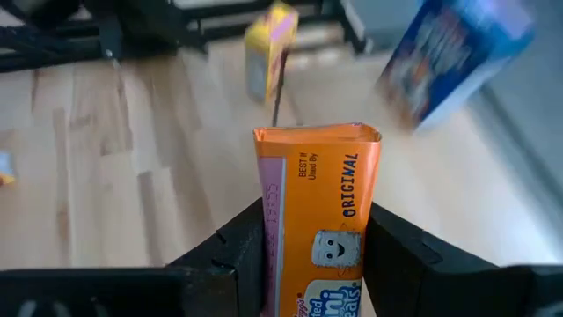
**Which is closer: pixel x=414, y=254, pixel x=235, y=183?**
Pixel x=414, y=254.

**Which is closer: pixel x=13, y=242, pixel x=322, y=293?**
Pixel x=322, y=293.

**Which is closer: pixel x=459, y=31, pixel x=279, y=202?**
Pixel x=279, y=202.

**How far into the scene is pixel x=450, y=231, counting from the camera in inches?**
10.4 inches.

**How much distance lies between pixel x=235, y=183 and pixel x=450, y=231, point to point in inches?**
10.8 inches.

